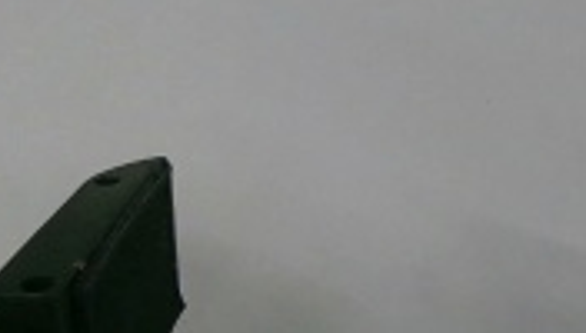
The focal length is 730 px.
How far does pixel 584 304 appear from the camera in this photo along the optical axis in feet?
0.420

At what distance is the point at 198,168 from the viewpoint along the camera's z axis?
14.6cm

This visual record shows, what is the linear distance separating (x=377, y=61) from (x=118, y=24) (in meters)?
0.061

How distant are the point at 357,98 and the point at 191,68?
1.49 inches

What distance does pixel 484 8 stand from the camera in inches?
7.16

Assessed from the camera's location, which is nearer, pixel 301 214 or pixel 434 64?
pixel 301 214

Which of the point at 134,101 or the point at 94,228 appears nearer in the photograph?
the point at 94,228

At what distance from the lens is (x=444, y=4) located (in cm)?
18.2

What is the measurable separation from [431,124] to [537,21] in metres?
0.048

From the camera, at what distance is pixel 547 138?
15.4 centimetres

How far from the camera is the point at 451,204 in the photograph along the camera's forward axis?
5.57 inches

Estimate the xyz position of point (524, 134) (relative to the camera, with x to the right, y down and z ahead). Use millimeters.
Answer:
(50, -7, 154)

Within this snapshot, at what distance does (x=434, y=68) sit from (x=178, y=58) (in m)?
0.059

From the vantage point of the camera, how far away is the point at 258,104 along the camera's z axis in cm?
15.8

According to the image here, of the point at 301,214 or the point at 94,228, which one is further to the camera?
the point at 301,214

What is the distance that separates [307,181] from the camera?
0.145 metres

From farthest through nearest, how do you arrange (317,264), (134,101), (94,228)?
1. (134,101)
2. (317,264)
3. (94,228)

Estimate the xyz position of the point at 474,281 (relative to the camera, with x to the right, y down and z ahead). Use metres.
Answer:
(0.033, 0.021, 0.131)

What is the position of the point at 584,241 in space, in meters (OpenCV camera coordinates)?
(0.057, 0.015, 0.137)

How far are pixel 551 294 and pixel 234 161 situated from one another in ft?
0.217

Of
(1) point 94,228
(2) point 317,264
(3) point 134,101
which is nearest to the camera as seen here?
(1) point 94,228

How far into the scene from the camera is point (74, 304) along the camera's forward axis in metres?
0.067

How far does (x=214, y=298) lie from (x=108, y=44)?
7.1cm
